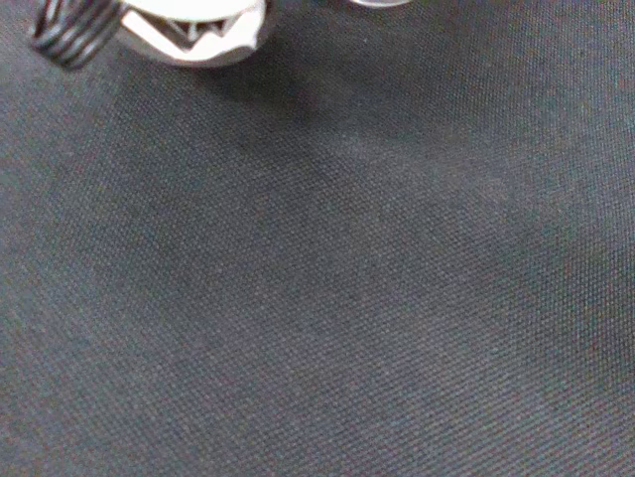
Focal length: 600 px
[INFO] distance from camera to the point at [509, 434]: 0.09 meters
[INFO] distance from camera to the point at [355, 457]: 0.09 meters
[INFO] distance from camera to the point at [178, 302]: 0.10 meters
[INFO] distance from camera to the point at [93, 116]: 0.11 meters
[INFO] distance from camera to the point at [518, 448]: 0.09 meters
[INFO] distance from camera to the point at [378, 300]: 0.10 meters
